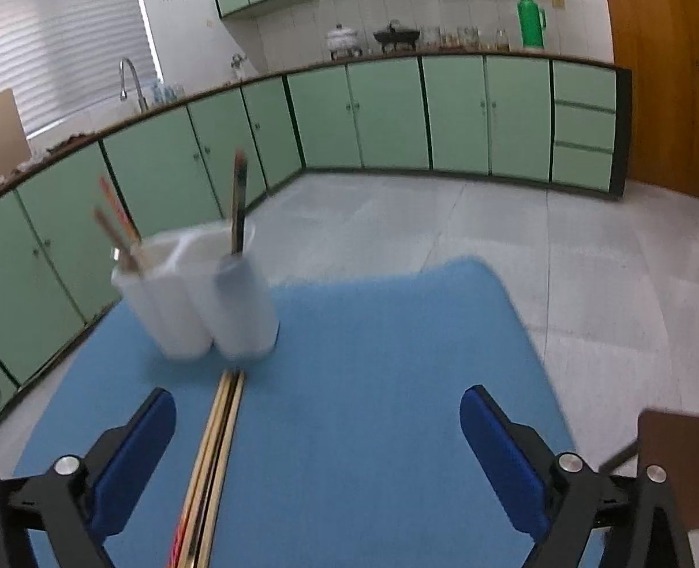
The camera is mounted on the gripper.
(1) Is pixel (50, 239) farther from the camera than pixel (216, 423)? Return a boolean.
Solution: true
(2) Is pixel (151, 54) farther from the camera than pixel (492, 413)? Return a boolean.
Solution: true
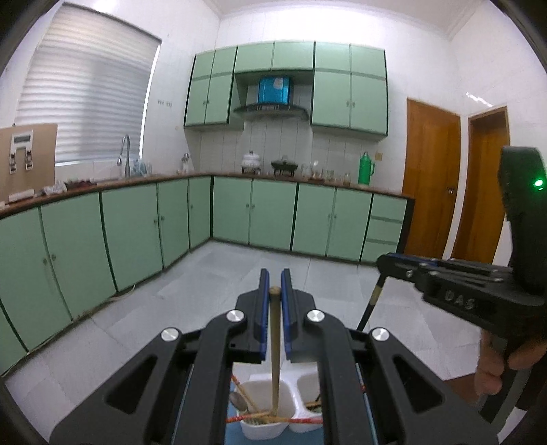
(3) Is pixel (164, 314) farther from the camera than pixel (175, 90)? Return a boolean.
Solution: false
(4) Is pixel (158, 198) farther from the camera than pixel (401, 164)? Return a boolean.
Solution: false
